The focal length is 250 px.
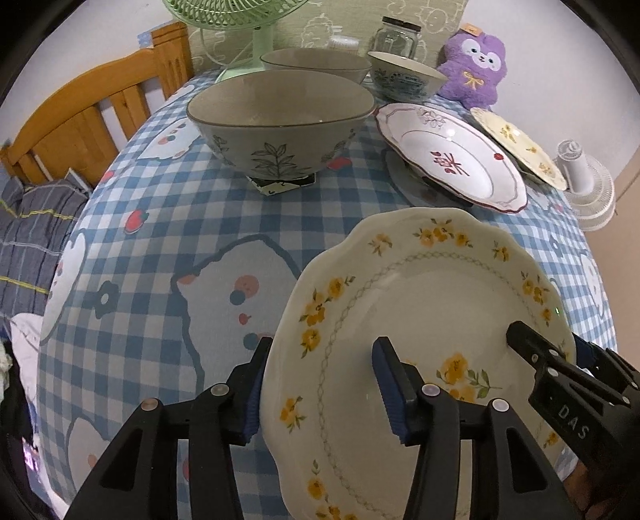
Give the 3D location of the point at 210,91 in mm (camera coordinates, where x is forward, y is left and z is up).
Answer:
(128, 83, 140)

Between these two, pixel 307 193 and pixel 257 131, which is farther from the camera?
pixel 307 193

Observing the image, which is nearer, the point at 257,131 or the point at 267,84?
the point at 257,131

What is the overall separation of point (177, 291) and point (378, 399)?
5.21 inches

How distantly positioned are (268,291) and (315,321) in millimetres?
45

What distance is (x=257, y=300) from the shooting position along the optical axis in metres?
0.138

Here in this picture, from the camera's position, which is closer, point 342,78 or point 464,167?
point 342,78

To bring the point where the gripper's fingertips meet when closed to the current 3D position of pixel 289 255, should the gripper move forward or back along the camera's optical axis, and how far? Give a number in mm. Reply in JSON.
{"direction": "forward", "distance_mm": 23}

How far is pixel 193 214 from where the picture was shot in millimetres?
161

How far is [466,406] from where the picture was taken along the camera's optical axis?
0.069m

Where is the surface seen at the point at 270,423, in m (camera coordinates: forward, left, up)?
(0.080, 0.020, -0.054)

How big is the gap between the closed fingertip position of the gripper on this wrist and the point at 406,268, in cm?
6.5

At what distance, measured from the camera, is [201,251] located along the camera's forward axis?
0.148 meters

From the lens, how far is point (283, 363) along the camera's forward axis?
0.093 m

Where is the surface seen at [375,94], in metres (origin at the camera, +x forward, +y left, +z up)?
(0.292, -0.081, 0.283)

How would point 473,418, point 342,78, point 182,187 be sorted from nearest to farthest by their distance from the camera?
1. point 473,418
2. point 342,78
3. point 182,187

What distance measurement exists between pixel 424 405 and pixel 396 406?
0.035 ft

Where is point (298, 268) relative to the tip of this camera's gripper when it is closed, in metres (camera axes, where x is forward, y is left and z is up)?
(0.019, 0.014, 0.041)

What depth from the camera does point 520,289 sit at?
13.6 centimetres

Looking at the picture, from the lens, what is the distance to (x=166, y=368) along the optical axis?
4.49 inches

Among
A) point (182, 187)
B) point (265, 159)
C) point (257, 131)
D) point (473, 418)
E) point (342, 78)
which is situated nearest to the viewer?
point (473, 418)

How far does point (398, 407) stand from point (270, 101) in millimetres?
221

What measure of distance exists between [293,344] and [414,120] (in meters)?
0.272

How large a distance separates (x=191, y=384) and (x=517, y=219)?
1.060 ft

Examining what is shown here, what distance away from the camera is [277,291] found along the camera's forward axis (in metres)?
0.142

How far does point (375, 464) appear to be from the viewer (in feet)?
0.312

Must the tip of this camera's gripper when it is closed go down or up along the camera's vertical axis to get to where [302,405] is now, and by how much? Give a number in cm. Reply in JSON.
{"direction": "down", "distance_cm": 1.9}
